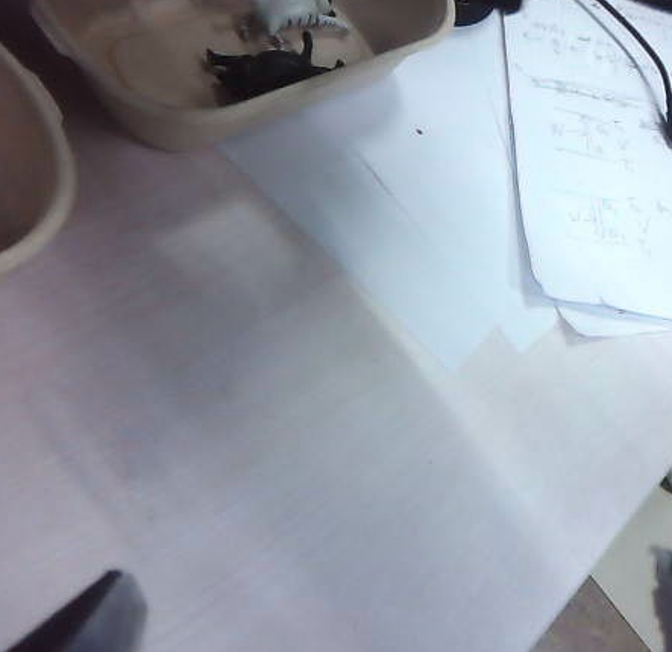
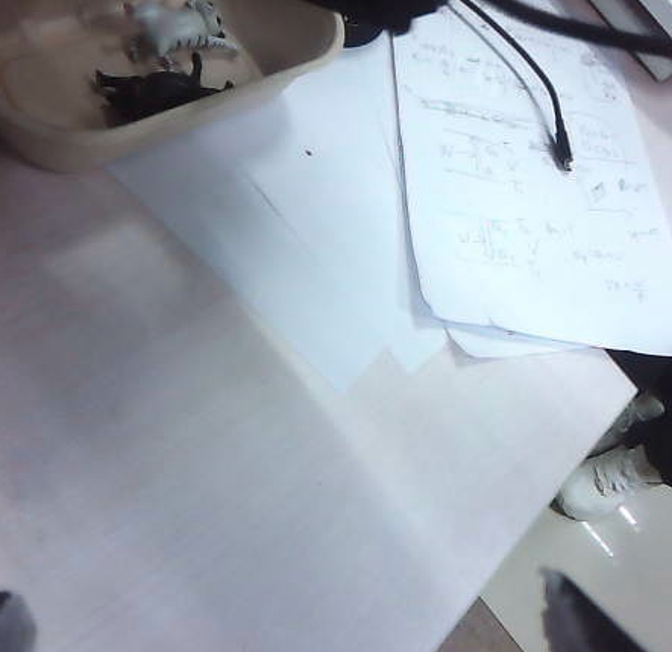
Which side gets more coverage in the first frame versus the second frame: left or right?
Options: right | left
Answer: left
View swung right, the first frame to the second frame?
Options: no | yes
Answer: yes
